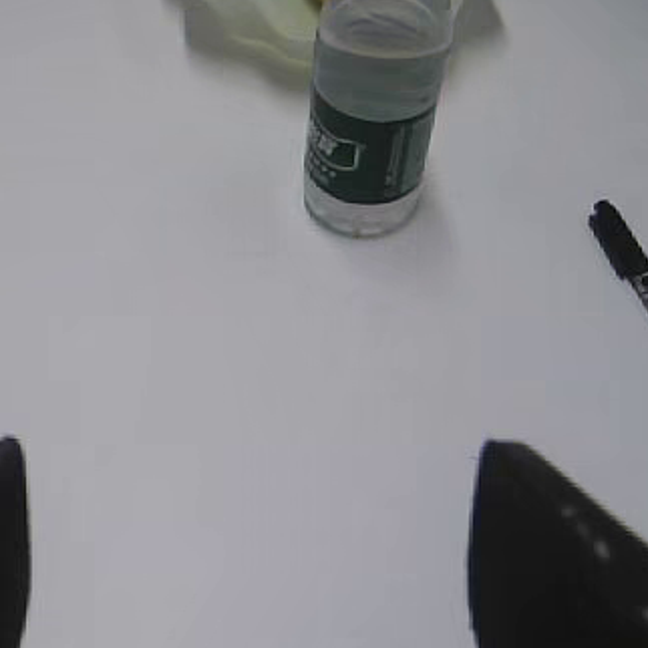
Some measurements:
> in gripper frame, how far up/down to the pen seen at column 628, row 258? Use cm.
Shift 9.5 centimetres down.
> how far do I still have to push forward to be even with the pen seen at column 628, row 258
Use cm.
33.5 centimetres in the pointing direction.
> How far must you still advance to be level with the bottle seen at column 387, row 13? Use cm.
The bottle seen at column 387, row 13: 29.7 centimetres.
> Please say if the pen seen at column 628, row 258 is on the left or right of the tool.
The pen seen at column 628, row 258? right.
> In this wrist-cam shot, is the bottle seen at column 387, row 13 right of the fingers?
Yes.
